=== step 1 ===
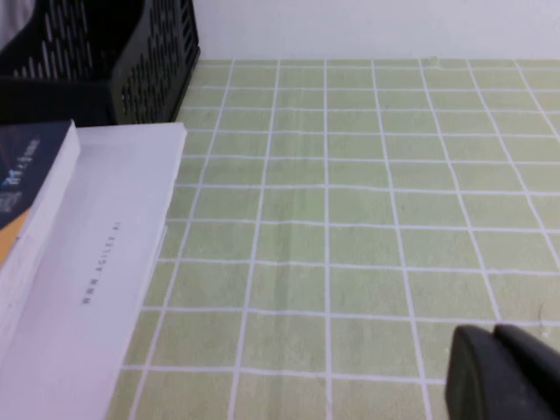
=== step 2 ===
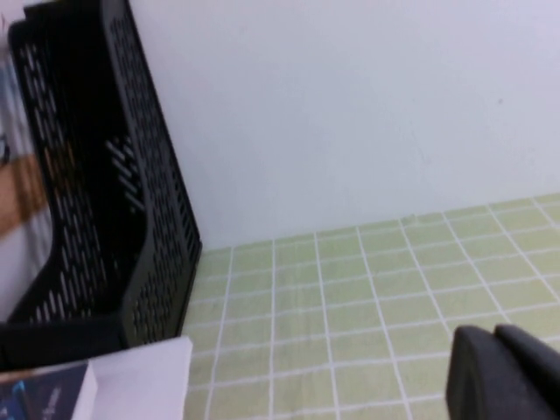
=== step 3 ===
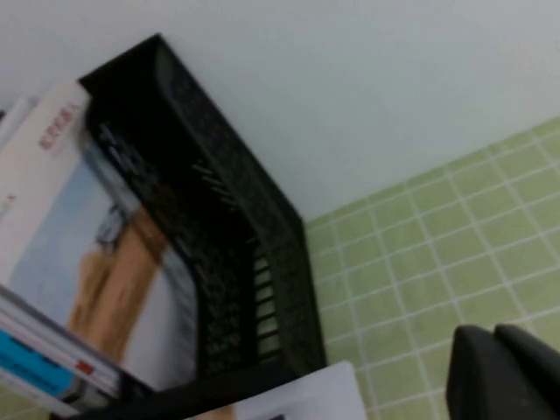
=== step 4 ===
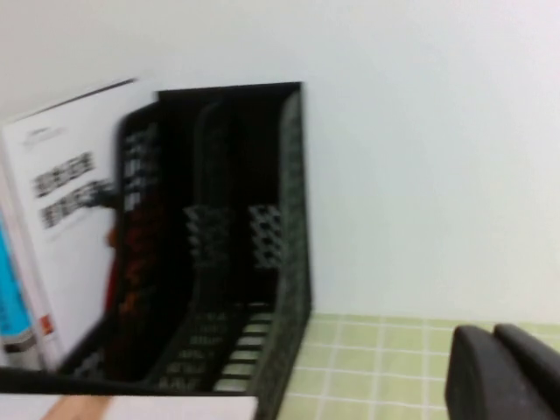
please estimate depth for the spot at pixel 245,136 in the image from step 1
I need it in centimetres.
43.2 cm
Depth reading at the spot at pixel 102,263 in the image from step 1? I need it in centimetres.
23.0 cm
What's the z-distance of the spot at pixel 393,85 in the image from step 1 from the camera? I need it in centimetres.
49.2 cm
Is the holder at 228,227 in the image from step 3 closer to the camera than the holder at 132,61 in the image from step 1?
no
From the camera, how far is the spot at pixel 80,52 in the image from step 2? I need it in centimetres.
48.7 cm
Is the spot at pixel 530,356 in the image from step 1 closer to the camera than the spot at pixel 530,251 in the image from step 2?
yes
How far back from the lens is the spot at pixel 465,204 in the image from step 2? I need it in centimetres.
57.6 cm
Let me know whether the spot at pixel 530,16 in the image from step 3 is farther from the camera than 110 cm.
no
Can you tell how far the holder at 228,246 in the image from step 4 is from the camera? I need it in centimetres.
56.0 cm
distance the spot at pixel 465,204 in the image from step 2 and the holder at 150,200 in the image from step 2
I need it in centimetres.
34.1 cm
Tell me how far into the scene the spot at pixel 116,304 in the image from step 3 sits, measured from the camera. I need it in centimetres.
47.2 cm
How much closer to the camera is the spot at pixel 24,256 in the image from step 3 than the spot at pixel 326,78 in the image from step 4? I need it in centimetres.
9.7 cm
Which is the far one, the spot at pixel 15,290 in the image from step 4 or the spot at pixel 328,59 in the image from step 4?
the spot at pixel 328,59 in the image from step 4
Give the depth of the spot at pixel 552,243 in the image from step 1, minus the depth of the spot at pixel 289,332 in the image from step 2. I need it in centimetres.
-10.3 cm
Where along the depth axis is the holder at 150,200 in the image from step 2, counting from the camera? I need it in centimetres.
43.4 cm
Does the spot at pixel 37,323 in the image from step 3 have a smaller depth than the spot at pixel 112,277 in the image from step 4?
yes
